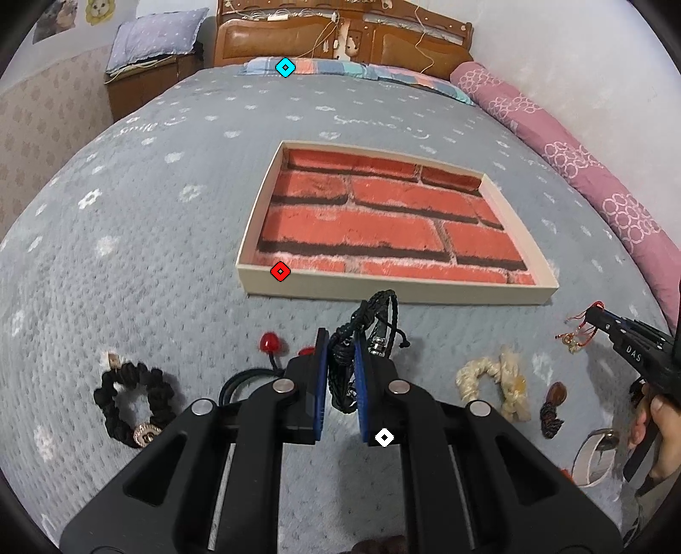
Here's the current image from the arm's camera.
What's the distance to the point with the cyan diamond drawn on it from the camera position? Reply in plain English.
The distance between the lens and the point with the cyan diamond drawn on it is 100.2cm.
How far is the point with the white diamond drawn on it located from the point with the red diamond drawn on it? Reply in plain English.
Straight-line distance, the point with the white diamond drawn on it to the point with the red diamond drawn on it: 14.6cm.
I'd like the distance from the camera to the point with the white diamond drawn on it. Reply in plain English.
The camera is separated from the point with the white diamond drawn on it by 6.1cm.
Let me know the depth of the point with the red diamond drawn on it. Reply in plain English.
From the viewpoint of this photo, the point with the red diamond drawn on it is 18.8cm away.
